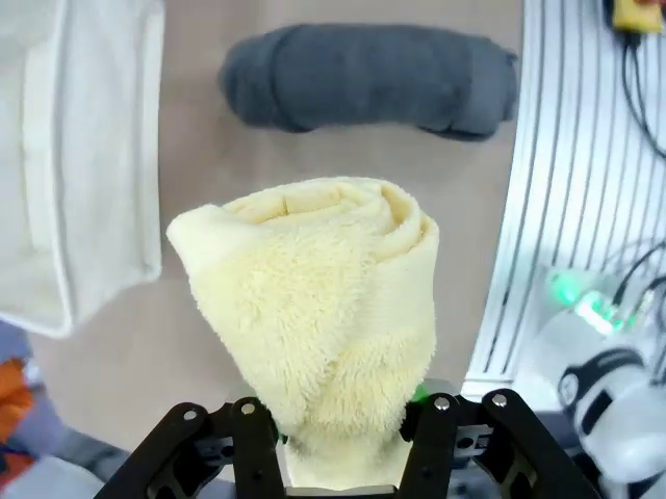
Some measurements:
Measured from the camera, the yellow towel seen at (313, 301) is 3.9 inches away.
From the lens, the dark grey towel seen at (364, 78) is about 8.8 inches away.
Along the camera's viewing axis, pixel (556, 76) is 15.0 inches out.
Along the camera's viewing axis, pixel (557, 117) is 15.7 inches out.
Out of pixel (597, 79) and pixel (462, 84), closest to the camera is pixel (462, 84).
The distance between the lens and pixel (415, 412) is 4.3 inches.
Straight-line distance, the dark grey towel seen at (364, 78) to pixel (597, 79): 15.0 inches.
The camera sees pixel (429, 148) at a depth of 11.7 inches.
